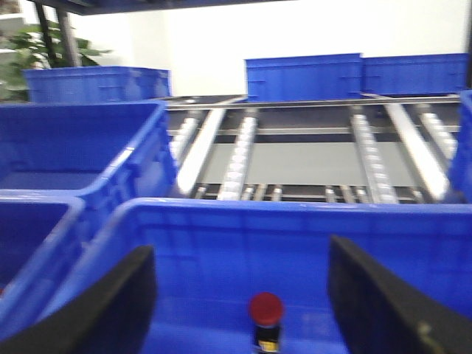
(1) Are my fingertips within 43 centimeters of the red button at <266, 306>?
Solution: yes
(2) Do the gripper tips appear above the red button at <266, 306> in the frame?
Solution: yes
